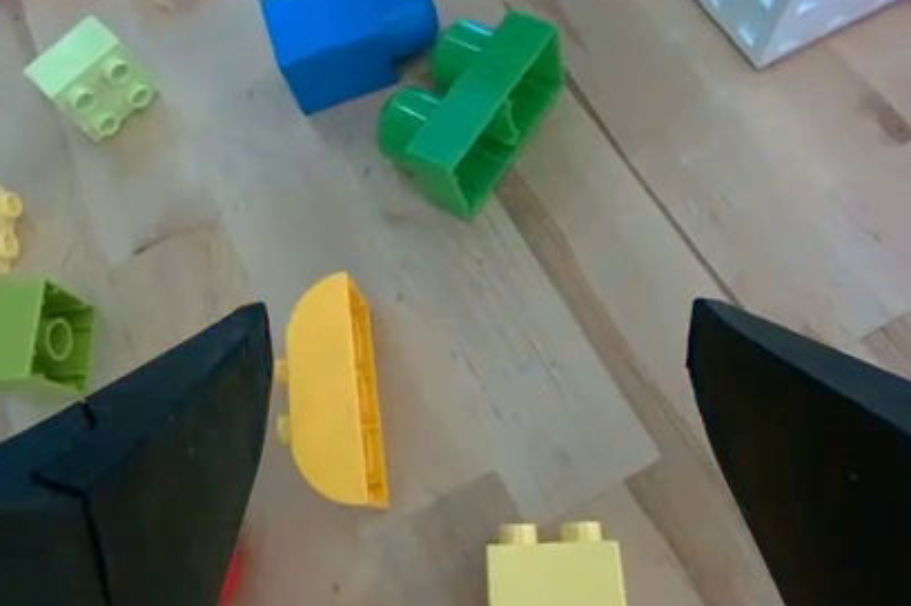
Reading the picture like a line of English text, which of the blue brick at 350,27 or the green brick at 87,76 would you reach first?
the green brick
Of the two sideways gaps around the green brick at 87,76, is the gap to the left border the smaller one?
yes
